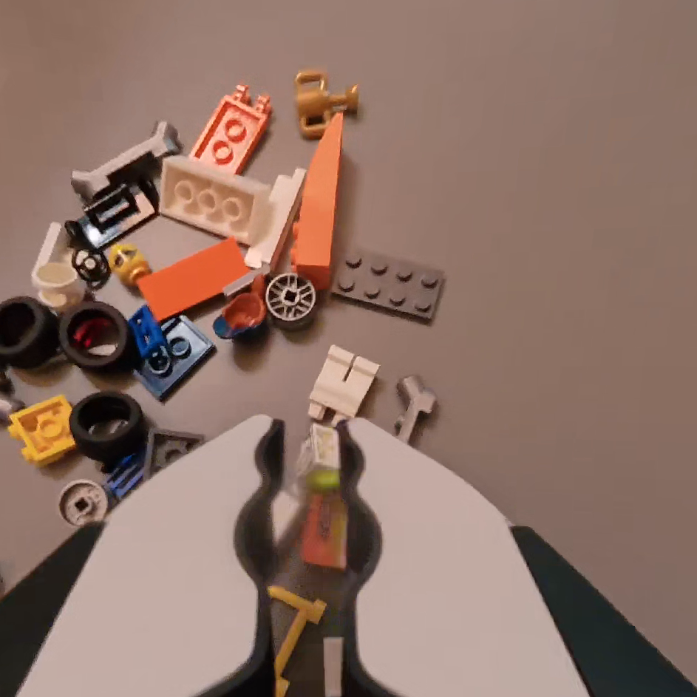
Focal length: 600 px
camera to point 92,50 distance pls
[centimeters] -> Somewhere near 21.9 cm.
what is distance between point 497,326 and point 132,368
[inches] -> It comes to 4.5 in.
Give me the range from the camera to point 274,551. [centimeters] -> Roughly 16.2 cm from the viewpoint.
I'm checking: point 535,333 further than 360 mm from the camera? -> No
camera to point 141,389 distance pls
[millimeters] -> Somewhere near 181 mm.
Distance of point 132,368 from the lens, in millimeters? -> The camera is 181 mm from point 132,368.
